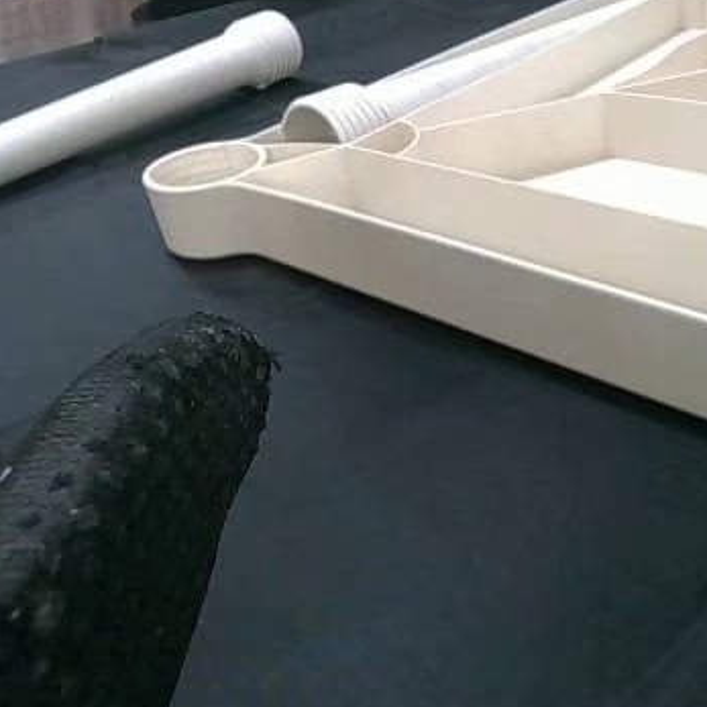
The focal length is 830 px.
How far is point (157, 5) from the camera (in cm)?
99.8
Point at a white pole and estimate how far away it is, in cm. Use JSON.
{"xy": [259, 49], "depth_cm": 56.7}
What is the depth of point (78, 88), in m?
0.61
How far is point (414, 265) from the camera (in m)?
0.30
